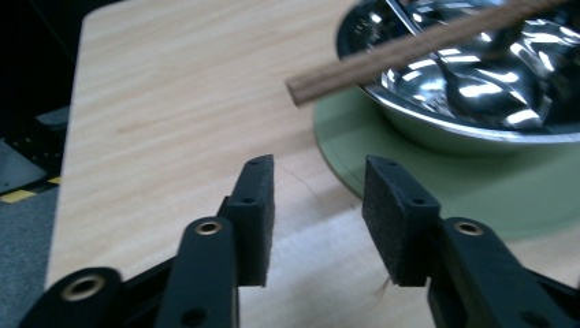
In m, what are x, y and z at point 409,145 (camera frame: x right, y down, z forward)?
(0.065, -0.010, 0.160)

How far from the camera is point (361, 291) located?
0.125 meters

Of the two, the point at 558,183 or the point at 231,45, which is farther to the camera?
the point at 231,45

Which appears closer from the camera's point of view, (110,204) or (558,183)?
(558,183)

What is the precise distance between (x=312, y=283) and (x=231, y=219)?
0.237 feet

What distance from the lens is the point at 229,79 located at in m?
0.227

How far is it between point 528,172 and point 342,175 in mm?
88

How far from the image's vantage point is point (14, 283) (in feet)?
2.817

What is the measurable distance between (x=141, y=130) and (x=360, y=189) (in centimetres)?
15.4

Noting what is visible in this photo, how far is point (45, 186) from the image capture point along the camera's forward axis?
106.9 centimetres

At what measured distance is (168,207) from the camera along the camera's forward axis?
0.164m

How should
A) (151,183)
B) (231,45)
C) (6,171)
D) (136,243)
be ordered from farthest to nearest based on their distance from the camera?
(6,171) → (231,45) → (151,183) → (136,243)

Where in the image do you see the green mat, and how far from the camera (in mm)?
(438, 185), 144 mm

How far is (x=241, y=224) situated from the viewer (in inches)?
2.91

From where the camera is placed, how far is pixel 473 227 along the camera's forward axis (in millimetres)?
68

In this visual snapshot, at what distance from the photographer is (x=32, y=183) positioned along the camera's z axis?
104.5 centimetres

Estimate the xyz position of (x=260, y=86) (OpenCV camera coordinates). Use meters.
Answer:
(-0.022, -0.057, 0.217)

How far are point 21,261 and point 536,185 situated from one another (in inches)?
48.85
